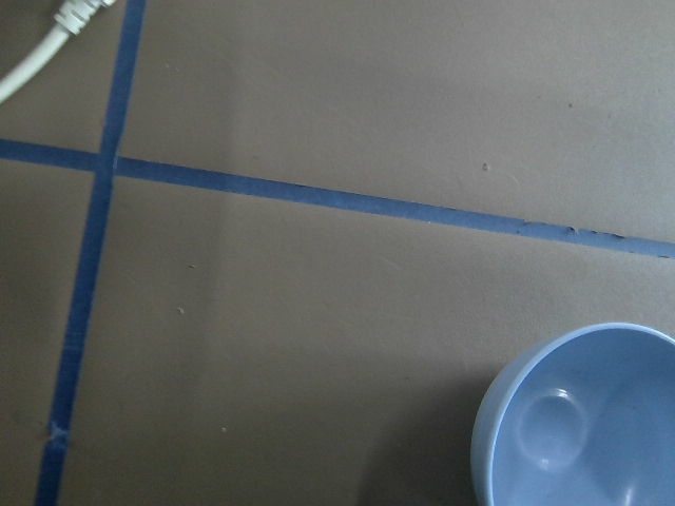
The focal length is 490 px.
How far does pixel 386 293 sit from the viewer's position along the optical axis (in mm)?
270

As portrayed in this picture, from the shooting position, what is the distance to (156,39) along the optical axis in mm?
259

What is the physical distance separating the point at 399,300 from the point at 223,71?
15.7 cm

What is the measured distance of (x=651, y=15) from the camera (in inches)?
12.70

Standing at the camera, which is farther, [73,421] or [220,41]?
[220,41]

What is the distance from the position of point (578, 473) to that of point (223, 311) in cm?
21.0

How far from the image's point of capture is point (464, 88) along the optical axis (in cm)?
29.1

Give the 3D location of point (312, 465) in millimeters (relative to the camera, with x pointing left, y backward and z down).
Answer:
(13, -253, 108)

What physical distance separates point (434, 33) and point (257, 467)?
26.2 centimetres

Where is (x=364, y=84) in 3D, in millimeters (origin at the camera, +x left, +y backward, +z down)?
(-15, -279, -97)

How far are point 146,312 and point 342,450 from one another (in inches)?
4.85

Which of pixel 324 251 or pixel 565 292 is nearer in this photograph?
pixel 324 251

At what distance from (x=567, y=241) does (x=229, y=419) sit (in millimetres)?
218

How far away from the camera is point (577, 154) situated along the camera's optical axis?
0.301m

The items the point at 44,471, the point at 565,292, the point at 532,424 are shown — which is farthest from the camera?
the point at 565,292

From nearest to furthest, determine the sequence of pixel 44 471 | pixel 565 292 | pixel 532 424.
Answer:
1. pixel 44 471
2. pixel 532 424
3. pixel 565 292

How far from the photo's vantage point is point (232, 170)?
0.260 m

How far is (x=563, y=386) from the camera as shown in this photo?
0.266 m

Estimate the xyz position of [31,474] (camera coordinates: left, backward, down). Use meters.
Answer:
(0.144, -0.228, 0.103)

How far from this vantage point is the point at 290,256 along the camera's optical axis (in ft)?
0.858

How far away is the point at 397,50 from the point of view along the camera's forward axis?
0.936ft

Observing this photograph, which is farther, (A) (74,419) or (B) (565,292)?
(B) (565,292)

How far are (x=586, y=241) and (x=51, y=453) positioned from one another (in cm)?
31.1
